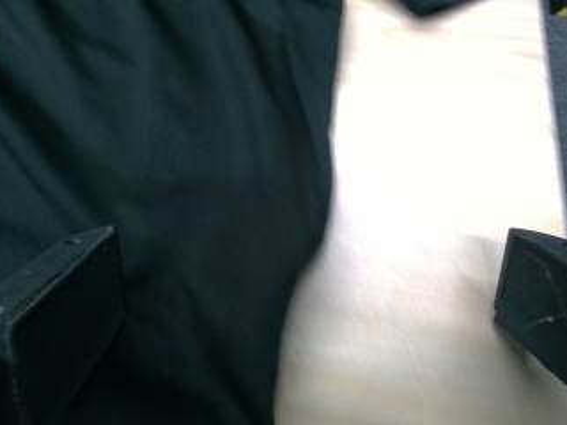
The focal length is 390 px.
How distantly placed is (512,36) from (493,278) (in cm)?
9.7

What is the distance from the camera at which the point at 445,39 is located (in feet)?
0.481

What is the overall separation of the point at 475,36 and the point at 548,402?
0.412 feet

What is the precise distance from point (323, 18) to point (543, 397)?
0.485 feet

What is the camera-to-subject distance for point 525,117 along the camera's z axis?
13.0 centimetres

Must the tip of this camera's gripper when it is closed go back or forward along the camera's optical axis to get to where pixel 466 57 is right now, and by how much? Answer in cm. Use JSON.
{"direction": "forward", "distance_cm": 3.0}

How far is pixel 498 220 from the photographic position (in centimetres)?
11.6

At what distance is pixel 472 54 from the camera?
14.3 cm

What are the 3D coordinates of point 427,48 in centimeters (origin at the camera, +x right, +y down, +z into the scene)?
(5.4, -6.1, 14.5)

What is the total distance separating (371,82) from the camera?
0.459ft

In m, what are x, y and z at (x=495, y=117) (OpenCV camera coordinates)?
(0.071, -0.032, 0.130)

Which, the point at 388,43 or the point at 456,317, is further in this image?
the point at 388,43

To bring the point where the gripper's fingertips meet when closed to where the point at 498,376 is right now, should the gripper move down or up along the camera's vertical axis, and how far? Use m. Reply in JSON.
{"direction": "down", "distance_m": 0.037}

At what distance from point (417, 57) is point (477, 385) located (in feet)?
0.364

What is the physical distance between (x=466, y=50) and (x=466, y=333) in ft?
0.336

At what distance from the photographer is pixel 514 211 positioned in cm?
11.6

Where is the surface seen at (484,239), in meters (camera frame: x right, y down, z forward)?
(0.061, 0.008, 0.117)

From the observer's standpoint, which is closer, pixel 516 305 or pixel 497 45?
pixel 516 305

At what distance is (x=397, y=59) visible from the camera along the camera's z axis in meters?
0.143

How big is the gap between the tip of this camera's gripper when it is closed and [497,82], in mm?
90

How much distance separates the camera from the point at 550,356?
0.078 meters

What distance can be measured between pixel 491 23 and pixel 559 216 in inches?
3.24

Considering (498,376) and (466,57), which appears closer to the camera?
(498,376)

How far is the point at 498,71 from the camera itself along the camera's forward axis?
0.139 m

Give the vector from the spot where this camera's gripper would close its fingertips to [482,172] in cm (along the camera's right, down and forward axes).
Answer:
(5.6, -1.9, 0.9)
